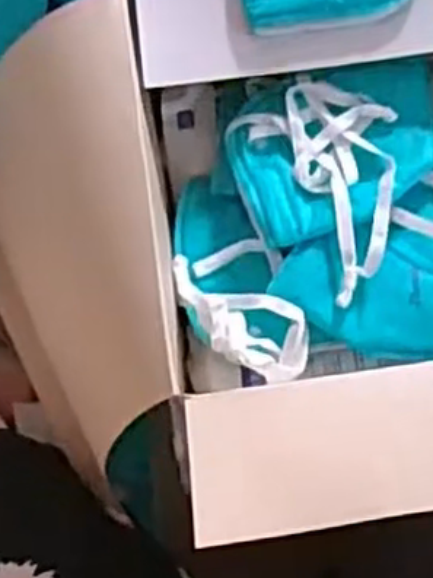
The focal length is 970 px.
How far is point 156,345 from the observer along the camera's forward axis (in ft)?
1.440

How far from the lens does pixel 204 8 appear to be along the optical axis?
1.770 feet

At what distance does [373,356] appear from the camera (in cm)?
46.7

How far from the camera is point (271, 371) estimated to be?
444mm

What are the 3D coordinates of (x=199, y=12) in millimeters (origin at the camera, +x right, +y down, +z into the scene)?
(-9, -152, 540)

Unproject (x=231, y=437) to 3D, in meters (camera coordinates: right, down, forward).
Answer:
(0.006, 0.062, 0.406)

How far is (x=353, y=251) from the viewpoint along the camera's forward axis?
47.4cm

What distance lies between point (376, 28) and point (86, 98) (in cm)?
16.0

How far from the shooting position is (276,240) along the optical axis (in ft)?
1.598

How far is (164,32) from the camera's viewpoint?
1.763ft

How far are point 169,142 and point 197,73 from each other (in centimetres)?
5.1

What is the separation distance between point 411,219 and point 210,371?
12.8cm

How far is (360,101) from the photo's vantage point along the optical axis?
523 mm

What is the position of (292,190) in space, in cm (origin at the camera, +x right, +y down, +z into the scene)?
(3.9, -5.1, 50.0)

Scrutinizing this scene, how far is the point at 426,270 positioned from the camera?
47.9 centimetres
